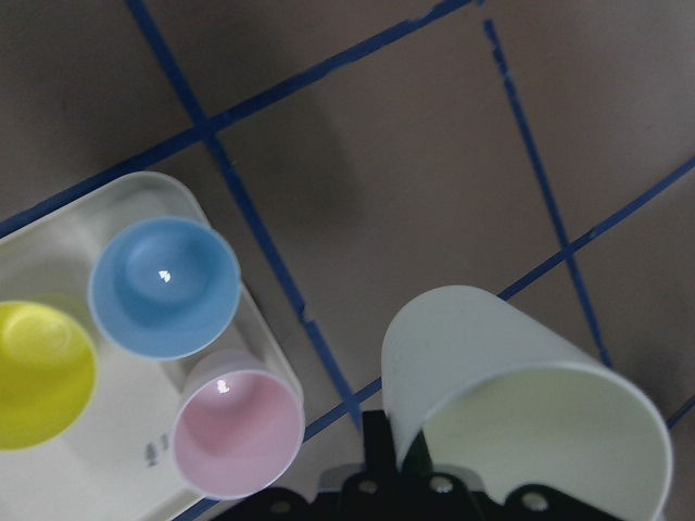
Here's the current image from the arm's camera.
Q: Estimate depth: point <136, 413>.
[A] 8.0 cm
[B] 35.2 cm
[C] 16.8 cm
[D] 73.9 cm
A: B
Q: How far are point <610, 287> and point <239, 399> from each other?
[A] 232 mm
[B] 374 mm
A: B
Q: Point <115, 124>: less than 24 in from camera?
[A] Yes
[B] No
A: A
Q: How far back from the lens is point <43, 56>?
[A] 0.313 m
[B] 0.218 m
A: A
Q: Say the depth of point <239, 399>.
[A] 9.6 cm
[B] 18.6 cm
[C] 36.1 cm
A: C
